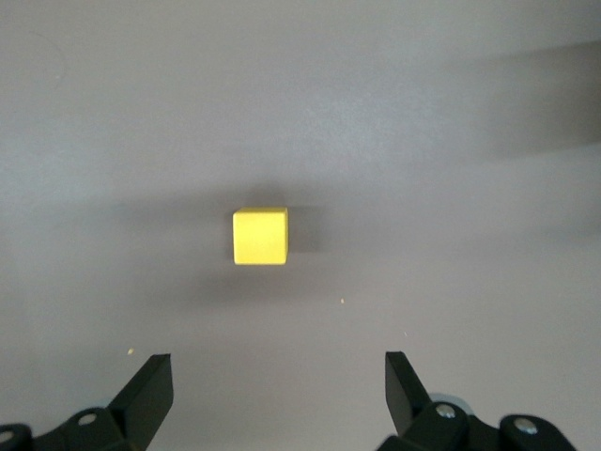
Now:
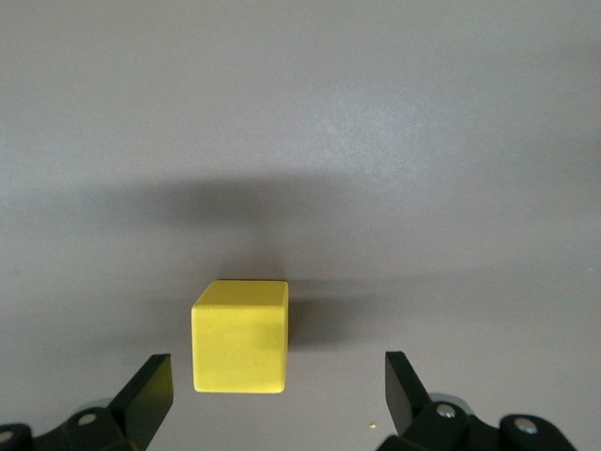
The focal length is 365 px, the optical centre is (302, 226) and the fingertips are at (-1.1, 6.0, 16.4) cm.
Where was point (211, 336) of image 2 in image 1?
[245, 230]
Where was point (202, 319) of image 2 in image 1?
[239, 220]
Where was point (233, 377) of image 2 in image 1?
[256, 254]
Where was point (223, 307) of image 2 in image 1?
[252, 213]
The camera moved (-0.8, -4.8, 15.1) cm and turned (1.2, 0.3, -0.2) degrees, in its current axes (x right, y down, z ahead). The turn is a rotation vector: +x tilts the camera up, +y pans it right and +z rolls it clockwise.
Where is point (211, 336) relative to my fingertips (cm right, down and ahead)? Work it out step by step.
Same point in image 1: (245, 230)
Lens distortion: small
Without the rotation = (245, 230) rotated by (-1.2, -0.3, 0.2) degrees = (243, 237)
Parallax in y = 237 - 336 = -99 px
Pixels from centre = 237 - 226 = 11 px
Depth = (focal length * move down - pixels from centre * move ahead) / parallax = (365 * (-4.8) - 11 * 15.1) / (-99) = (-1752 - 166.1) / (-99) = -1918.1 / (-99) = 19.4 cm
Right of the camera = (x - centre x) * depth / focal length = (211 - 302) * 19.4 / 365 = -4.8 cm
Down from the camera = (y - centre y) * depth / focal length = (336 - 226) * 19.4 / 365 = 5.8 cm
From the fingertips = (right, down, depth) - fingertips = (-4.8, 5.8, 19.4) - (-1.1, 6.0, 16.4) = (-3.7, -0.2, 3.0) cm
Would the fingertips close on that exact spot? no
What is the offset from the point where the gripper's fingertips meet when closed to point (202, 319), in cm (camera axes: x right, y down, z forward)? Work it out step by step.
Same point in image 1: (239, 220)
Lens distortion: small
Without the rotation = (239, 220) rotated by (-1.2, -0.3, 0.2) degrees = (237, 227)
Parallax in y = 227 - 319 = -92 px
Pixels from centre = 227 - 226 = 1 px
Depth = (focal length * move down - pixels from centre * move ahead) / parallax = (365 * (-4.8) - 1 * 15.1) / (-92) = (-1752 - 15.1) / (-92) = -1767.1 / (-92) = 19.2 cm
Right of the camera = (x - centre x) * depth / focal length = (202 - 302) * 19.2 / 365 = -5.3 cm
Down from the camera = (y - centre y) * depth / focal length = (319 - 226) * 19.2 / 365 = 4.9 cm
From the fingertips = (right, down, depth) - fingertips = (-5.3, 4.9, 19.2) - (-1.1, 6.0, 16.4) = (-4.2, -1.1, 2.8) cm
Would the fingertips close on that exact spot? no
